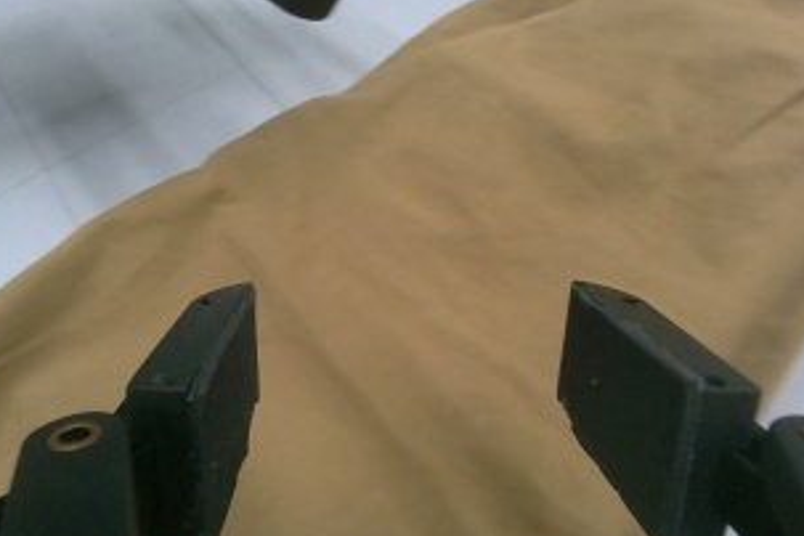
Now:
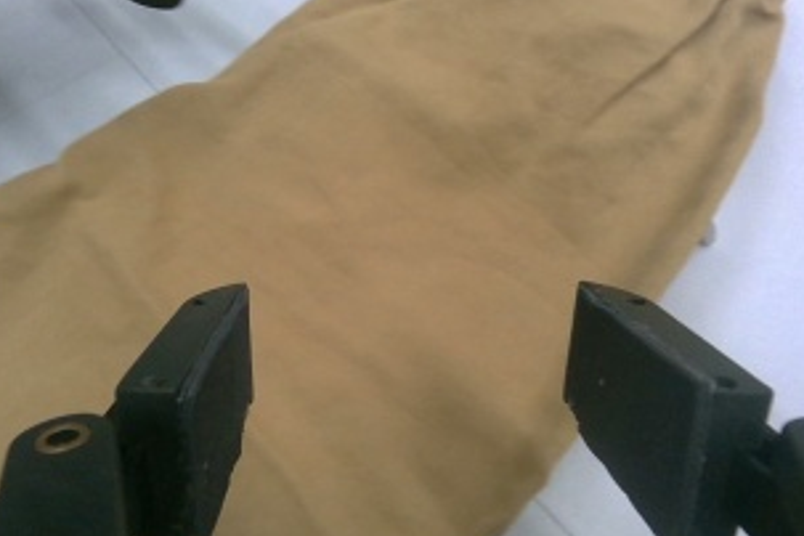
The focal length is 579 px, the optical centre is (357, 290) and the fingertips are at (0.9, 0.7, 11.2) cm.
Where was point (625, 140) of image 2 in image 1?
[770, 164]
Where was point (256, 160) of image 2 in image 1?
[394, 173]
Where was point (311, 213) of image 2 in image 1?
[449, 226]
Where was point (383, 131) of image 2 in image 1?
[520, 148]
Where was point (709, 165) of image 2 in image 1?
out of view
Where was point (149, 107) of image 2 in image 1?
[290, 117]
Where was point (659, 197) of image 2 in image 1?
out of view
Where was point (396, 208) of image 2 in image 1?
[532, 224]
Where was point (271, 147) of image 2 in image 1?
[409, 160]
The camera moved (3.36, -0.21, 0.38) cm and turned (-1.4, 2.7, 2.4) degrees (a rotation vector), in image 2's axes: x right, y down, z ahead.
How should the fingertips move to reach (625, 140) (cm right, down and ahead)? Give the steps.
Same point in image 1: (770, 164)
Lens distortion: small
Corrected for the turn = (770, 164) rotated by (1.4, -2.7, -2.4) degrees = (727, 137)
Disparity in x = 727 - 625 = 102 px
Pixels from centre = 727 - 357 = 370 px
Depth = (focal length * move right - pixels from centre * move ahead) / disparity = (579 * 3.36 - 370 * 0.38) / 102 = (1945.44 - 140.6) / 102 = 1804.84 / 102 = 17.7 cm
Right of the camera = (x - centre x) * depth / focal length = (625 - 357) * 17.7 / 579 = 8.2 cm
Down from the camera = (y - centre y) * depth / focal length = (140 - 290) * 17.7 / 579 = -4.6 cm
From the fingertips = (right, down, depth) - fingertips = (8.2, -4.6, 17.7) - (0.9, 0.7, 11.2) = (7.3, -5.3, 6.5) cm
Between the fingers? no
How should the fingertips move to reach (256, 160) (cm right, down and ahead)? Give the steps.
Same point in image 1: (394, 173)
Lens distortion: small
Corrected for the turn = (394, 173) rotated by (1.4, -2.7, -2.4) degrees = (362, 158)
Disparity in x = 362 - 256 = 106 px
Pixels from centre = 362 - 357 = 5 px
Depth = (focal length * move right - pixels from centre * move ahead) / disparity = (579 * 3.36 - 5 * 0.38) / 106 = (1945.44 - 1.9) / 106 = 1943.54 / 106 = 18.3 cm
Right of the camera = (x - centre x) * depth / focal length = (256 - 357) * 18.3 / 579 = -3.2 cm
Down from the camera = (y - centre y) * depth / focal length = (160 - 290) * 18.3 / 579 = -4.1 cm
From the fingertips = (right, down, depth) - fingertips = (-3.2, -4.1, 18.3) - (0.9, 0.7, 11.2) = (-4.1, -4.8, 7.1) cm
Between the fingers? no
